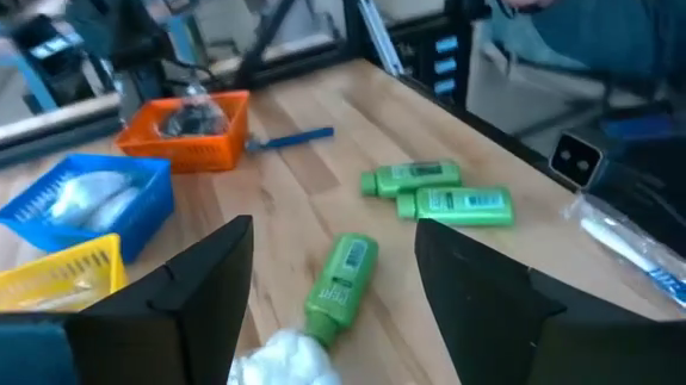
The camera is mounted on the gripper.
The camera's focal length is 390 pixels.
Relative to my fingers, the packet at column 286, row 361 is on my left.
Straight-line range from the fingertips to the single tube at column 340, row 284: 8 inches.
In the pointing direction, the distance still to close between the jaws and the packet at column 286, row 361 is 4 inches.
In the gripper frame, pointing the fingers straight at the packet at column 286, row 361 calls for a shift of 1 inch left and 6 inches down.
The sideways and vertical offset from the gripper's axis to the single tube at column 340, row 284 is 1 inch to the right and 5 inches down.
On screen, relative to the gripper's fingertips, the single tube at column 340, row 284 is lower.
